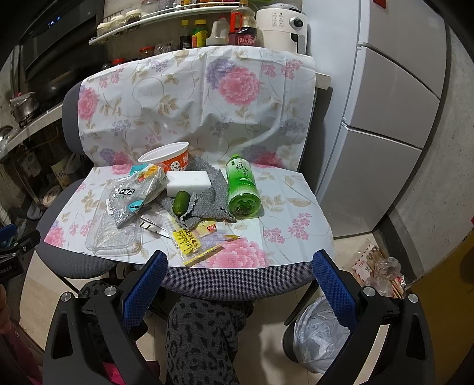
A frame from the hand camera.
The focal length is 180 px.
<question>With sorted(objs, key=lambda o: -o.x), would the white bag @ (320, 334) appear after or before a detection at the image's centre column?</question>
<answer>before</answer>
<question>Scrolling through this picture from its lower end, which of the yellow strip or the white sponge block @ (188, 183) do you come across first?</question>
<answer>the yellow strip</answer>
